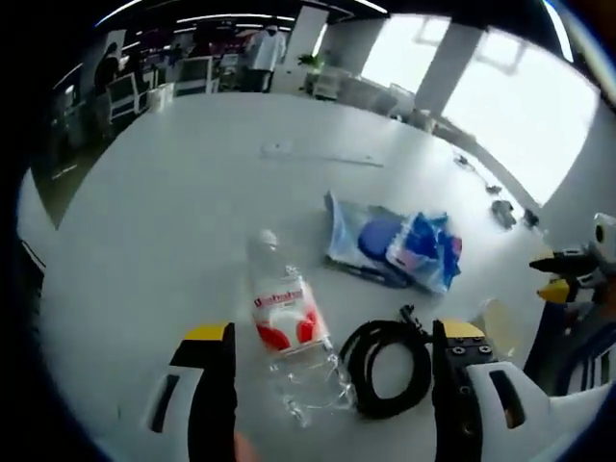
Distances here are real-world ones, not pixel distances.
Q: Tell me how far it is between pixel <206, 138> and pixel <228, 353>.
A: 0.443 m.
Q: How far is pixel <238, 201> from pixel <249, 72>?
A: 2.648 m.
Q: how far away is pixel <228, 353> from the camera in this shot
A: 0.077 m.
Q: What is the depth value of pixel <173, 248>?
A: 0.187 m.
